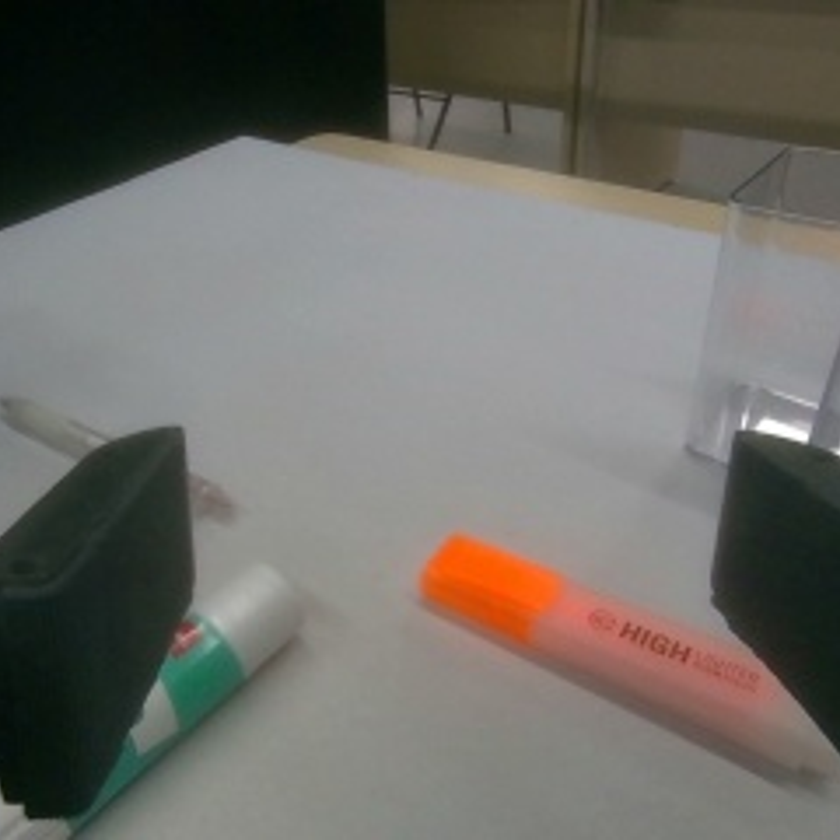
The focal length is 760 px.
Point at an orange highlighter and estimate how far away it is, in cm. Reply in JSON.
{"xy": [603, 645], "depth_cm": 21.4}
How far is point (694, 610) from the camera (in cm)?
23.6
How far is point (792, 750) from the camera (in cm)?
18.9
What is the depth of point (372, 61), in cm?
143.5
